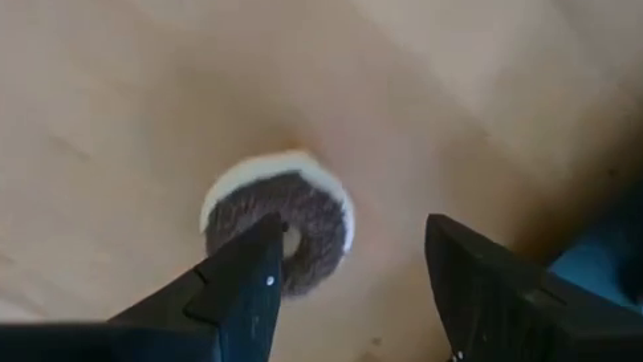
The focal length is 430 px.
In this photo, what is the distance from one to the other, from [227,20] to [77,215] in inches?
3.40

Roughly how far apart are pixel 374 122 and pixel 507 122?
48 mm

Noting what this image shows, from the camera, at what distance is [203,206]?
0.15 meters

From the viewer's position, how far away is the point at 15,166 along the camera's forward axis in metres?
0.14

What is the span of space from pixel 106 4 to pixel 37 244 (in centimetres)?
8.8

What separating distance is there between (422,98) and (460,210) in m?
0.05

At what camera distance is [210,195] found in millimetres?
144

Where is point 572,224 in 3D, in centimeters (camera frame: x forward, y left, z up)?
(16.7, -9.7, -1.7)

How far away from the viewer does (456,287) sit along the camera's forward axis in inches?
3.66

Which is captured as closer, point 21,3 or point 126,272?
point 21,3

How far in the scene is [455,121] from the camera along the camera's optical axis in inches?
5.88

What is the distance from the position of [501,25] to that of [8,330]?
14.9 cm

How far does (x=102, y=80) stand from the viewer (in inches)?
5.32

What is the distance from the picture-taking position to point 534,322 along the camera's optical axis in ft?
0.22

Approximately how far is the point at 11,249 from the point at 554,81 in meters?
0.20

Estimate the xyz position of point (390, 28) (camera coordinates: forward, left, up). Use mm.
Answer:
(136, -22, 49)

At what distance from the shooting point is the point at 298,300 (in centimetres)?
16.9

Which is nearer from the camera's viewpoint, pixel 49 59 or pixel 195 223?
pixel 49 59

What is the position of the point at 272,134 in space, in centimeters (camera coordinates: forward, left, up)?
(14.4, 1.6, 1.6)

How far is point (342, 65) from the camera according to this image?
0.14m
